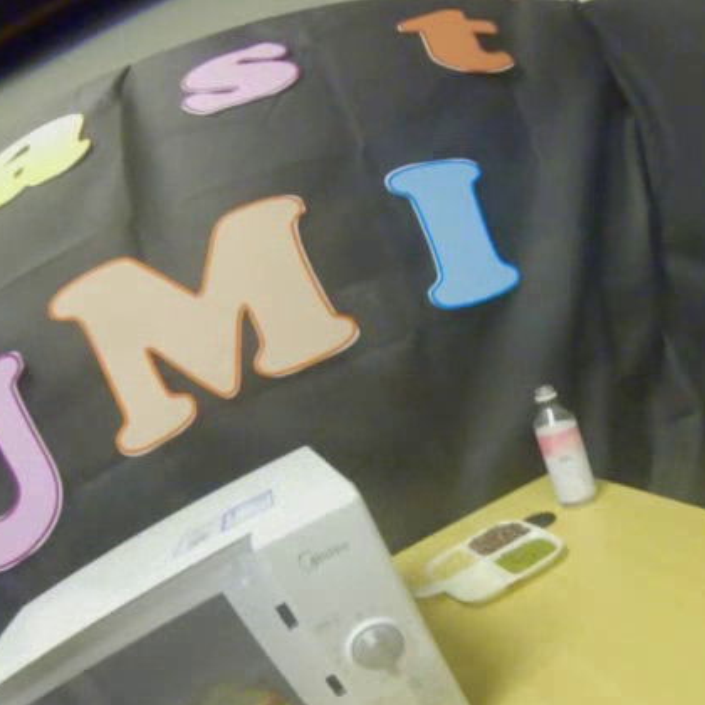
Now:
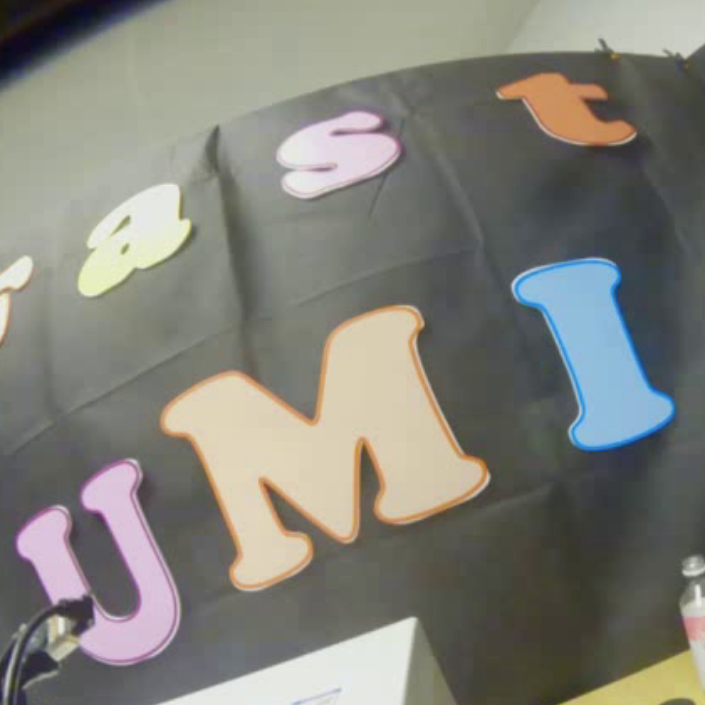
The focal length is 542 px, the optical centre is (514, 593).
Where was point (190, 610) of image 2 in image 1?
[72, 490]
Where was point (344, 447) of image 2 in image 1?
[228, 313]
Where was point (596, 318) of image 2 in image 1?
[457, 204]
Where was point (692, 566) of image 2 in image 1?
[543, 393]
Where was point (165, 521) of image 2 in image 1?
[46, 405]
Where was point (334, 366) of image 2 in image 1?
[220, 247]
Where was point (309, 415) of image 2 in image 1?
[195, 288]
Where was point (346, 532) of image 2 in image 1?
[228, 388]
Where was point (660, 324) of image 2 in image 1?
[511, 212]
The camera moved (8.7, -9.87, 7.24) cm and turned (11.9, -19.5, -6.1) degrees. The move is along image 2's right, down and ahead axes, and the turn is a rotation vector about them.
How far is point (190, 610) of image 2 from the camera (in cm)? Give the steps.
In image 1: (72, 490)
Lens distortion: too large to triangulate
Depth ≈ 62.6 cm
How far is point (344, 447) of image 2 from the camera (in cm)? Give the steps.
In image 1: (228, 313)
Lens distortion: too large to triangulate
Depth ≈ 60.9 cm
